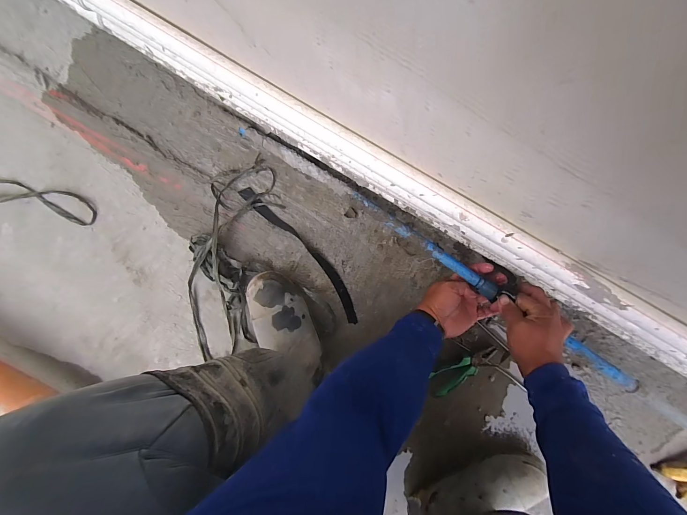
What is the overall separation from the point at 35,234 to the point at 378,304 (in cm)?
77.1

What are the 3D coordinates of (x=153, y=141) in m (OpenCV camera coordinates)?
(-0.383, -0.235, 0.626)

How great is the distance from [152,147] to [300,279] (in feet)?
1.310

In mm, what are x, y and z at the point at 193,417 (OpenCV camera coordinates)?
(-155, 165, 320)

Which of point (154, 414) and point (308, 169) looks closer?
point (154, 414)

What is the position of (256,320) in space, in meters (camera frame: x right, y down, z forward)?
(-0.169, 0.122, 0.603)

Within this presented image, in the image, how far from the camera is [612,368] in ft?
1.629

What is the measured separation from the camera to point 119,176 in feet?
2.162

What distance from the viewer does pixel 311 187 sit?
2.019 ft

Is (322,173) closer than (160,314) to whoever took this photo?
Yes

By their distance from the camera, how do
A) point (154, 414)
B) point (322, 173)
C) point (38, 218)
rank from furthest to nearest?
point (38, 218) → point (322, 173) → point (154, 414)

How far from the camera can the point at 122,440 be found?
25.9cm

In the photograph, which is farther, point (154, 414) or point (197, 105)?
point (197, 105)

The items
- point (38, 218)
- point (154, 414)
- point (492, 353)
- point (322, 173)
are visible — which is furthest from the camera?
point (38, 218)

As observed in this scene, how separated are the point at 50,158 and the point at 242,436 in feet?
2.383

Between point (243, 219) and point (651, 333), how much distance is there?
2.080ft

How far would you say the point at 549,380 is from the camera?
15.36 inches

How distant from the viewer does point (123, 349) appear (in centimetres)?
71.1

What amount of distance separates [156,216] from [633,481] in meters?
0.829

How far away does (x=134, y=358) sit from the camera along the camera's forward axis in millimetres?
711

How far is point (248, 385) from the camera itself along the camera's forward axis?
1.409 feet

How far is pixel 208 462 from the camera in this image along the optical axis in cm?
31.6

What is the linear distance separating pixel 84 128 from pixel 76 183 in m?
0.127
